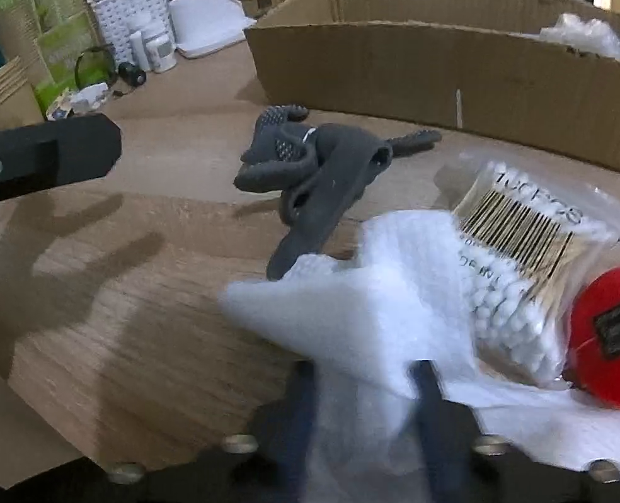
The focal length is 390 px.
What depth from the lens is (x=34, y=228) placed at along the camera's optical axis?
25.6cm

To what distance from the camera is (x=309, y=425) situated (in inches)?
3.62

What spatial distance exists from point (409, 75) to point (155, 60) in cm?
33.9

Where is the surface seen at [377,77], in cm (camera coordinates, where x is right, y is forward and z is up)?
(3.7, 21.1, 10.3)

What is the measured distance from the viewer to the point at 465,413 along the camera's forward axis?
0.085m

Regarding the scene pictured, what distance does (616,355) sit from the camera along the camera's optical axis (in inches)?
3.44

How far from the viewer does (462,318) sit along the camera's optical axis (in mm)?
110

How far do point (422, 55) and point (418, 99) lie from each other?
1.28 inches

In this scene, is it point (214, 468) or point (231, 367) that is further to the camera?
point (231, 367)

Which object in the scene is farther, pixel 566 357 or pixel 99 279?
pixel 99 279

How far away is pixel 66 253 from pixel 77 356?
88 mm

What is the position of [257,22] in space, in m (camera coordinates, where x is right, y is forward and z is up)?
(-0.042, 0.239, 0.160)

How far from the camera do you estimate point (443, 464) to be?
0.069 meters

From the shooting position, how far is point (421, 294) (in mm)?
112

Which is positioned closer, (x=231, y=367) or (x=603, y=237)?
(x=603, y=237)

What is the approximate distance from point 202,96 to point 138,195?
0.443ft

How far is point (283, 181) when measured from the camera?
0.543 ft

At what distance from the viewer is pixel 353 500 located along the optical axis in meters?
0.099

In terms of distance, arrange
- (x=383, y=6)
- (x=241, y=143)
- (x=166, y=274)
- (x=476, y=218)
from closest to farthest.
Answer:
1. (x=476, y=218)
2. (x=166, y=274)
3. (x=241, y=143)
4. (x=383, y=6)

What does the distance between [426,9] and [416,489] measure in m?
0.321

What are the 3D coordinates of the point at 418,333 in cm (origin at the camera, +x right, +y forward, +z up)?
(3.1, 10.8, -2.4)

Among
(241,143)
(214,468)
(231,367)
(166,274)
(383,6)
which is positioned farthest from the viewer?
(383,6)

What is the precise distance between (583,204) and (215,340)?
15.9cm
